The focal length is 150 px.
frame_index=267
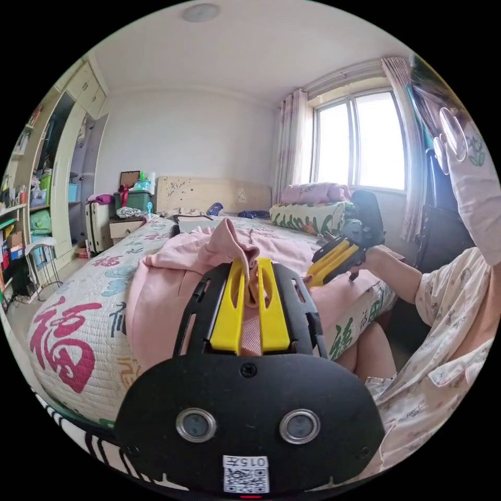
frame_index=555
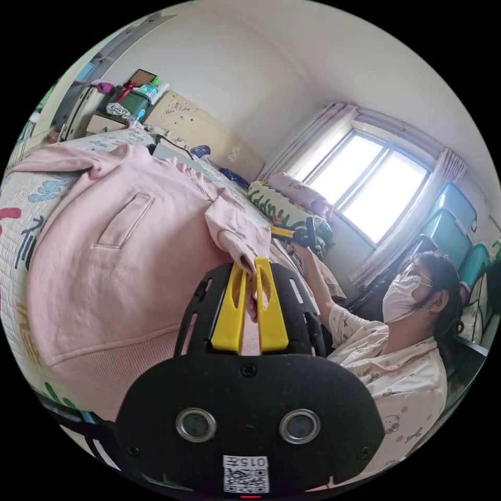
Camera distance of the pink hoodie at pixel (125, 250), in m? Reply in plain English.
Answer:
It's about 0.13 m away.
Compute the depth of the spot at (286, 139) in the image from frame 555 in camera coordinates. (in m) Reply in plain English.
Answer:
Approximately 2.12 m.
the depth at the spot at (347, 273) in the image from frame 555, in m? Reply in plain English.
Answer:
I'd say 1.35 m.
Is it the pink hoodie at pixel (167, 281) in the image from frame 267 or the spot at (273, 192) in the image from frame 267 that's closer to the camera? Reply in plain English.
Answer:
It's the pink hoodie at pixel (167, 281) in the image from frame 267.
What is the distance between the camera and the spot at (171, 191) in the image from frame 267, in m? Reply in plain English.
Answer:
1.97 m from the camera.
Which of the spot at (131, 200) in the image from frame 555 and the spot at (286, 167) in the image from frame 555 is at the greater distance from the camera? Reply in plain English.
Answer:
The more distant is the spot at (286, 167) in the image from frame 555.
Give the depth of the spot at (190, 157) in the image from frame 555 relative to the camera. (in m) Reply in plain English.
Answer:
I'd say 1.27 m.
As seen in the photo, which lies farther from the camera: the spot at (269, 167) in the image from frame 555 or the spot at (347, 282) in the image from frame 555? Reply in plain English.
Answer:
The spot at (269, 167) in the image from frame 555 is further away.
